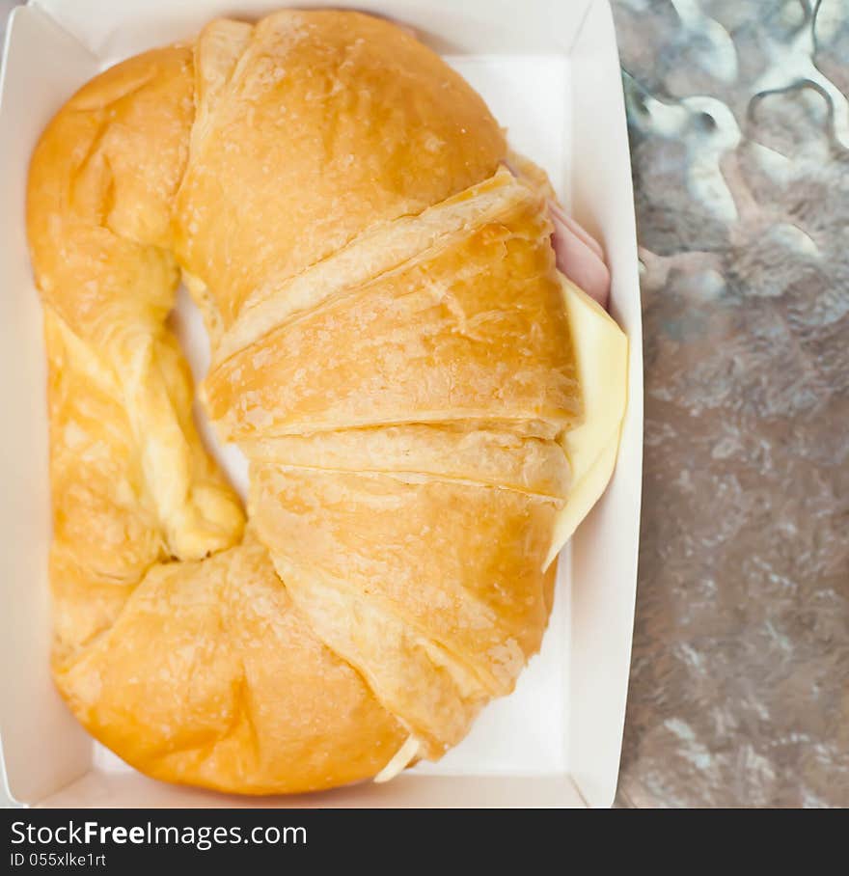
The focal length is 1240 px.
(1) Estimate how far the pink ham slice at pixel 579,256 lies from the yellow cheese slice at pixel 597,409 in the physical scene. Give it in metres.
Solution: 0.030
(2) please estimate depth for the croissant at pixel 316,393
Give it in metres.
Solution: 0.211
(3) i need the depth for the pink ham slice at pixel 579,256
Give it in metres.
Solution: 0.232
